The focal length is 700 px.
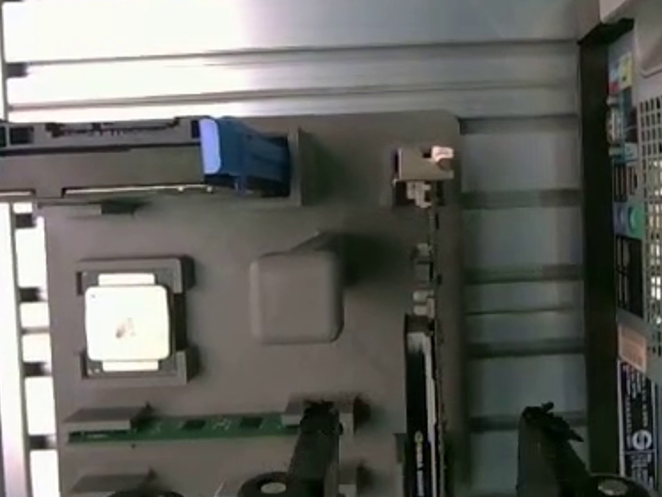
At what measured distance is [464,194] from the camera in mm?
366

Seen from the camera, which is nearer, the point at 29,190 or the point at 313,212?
the point at 29,190

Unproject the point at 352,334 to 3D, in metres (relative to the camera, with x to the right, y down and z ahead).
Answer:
(0.012, 0.045, 0.372)

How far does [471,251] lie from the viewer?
1.208ft

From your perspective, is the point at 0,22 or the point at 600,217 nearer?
the point at 600,217

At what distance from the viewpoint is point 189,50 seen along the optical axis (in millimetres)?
375

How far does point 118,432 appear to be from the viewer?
1.191 ft

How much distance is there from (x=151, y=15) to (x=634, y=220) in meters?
0.269

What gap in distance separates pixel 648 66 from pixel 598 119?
5.4 cm

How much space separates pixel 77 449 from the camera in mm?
365

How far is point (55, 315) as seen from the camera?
1.259ft

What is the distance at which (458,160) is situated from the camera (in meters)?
0.358

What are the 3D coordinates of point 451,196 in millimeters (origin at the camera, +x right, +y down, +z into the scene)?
(63, -28, 361)

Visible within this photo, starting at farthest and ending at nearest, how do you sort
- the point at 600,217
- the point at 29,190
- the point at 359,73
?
1. the point at 359,73
2. the point at 600,217
3. the point at 29,190

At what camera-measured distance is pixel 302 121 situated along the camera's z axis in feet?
1.198

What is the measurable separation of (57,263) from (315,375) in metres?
0.148

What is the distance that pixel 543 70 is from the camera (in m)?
0.357

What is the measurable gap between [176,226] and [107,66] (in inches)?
3.71

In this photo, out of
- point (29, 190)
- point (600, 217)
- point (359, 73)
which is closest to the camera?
point (29, 190)

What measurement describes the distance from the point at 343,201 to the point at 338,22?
0.095 metres

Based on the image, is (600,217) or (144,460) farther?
(144,460)

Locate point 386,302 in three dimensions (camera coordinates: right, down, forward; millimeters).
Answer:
(29, 28, 369)

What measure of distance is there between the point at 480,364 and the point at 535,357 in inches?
1.17
